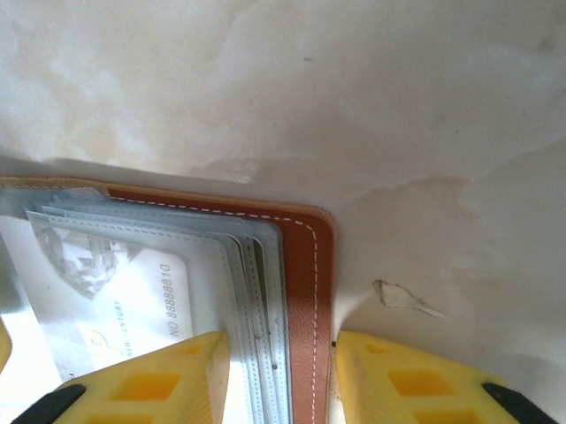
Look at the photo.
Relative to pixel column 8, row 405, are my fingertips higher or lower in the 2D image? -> higher
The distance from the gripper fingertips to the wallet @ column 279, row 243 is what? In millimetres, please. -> about 34 mm
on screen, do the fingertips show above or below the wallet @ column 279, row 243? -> below
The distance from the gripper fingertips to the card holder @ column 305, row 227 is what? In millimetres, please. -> about 38 mm
